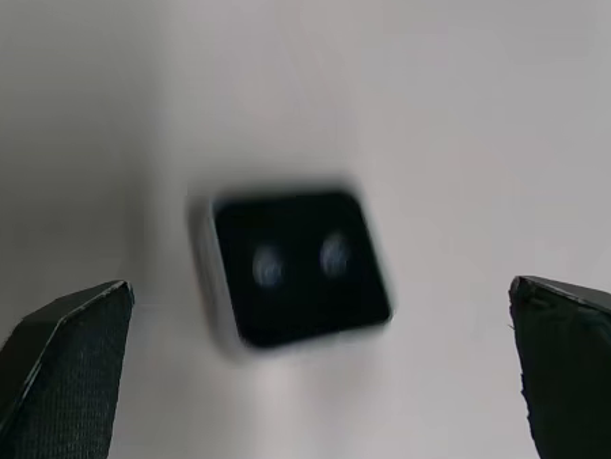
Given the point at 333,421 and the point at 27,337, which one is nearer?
the point at 27,337

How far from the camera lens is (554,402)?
0.08m

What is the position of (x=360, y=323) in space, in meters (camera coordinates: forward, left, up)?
(0.153, -0.015, -0.027)

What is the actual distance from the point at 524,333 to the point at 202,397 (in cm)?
8.0

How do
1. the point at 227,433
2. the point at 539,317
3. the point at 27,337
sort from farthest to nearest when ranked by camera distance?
1. the point at 227,433
2. the point at 539,317
3. the point at 27,337

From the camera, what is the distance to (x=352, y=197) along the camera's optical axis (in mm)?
165

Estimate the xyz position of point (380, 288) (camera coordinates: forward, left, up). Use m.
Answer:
(0.157, -0.022, -0.017)

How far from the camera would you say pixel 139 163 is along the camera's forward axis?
154mm

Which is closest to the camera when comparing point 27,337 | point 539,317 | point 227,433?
point 27,337

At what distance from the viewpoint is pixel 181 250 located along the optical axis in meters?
0.15

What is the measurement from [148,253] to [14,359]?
8.3cm

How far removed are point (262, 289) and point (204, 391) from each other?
0.03m

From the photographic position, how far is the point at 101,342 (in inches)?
3.22

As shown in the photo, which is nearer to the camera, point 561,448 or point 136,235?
point 561,448

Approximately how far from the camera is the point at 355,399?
149mm

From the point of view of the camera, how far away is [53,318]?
71 millimetres

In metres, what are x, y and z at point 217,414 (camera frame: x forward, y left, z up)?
(0.135, 0.022, -0.048)

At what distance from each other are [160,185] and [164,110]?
2.5 cm

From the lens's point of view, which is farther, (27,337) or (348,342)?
(348,342)

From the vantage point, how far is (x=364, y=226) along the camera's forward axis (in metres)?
0.16

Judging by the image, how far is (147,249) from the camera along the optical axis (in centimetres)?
14.6

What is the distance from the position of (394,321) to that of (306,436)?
0.04 meters
